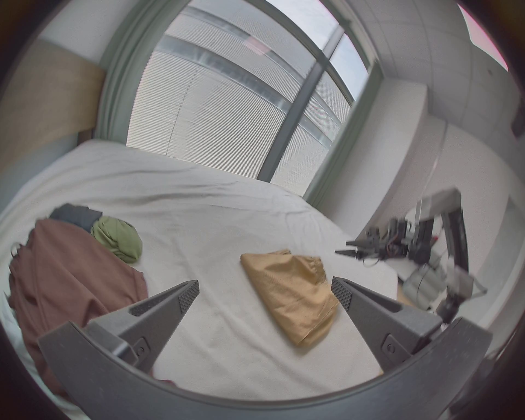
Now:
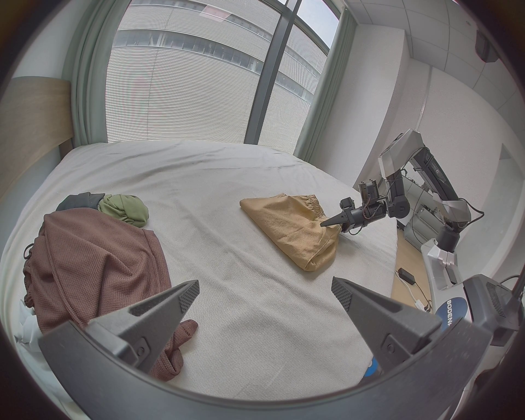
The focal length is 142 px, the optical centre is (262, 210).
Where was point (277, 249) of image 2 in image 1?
[271, 318]
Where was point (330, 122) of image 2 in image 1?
[344, 170]
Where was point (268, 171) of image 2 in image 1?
[276, 217]
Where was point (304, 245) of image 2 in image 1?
[302, 318]
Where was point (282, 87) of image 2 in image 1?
[304, 129]
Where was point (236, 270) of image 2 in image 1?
[223, 337]
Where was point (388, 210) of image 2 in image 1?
moved
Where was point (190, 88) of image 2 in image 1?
[217, 115]
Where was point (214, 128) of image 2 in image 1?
[231, 158]
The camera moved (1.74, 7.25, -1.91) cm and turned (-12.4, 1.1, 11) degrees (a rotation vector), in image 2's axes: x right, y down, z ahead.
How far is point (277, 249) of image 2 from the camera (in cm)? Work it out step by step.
In image 1: (271, 318)
Lens distortion: too large to triangulate
Depth ≈ 32.5 cm
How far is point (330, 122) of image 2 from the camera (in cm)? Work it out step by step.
In image 1: (344, 170)
Lens distortion: too large to triangulate
Depth ≈ 174.7 cm
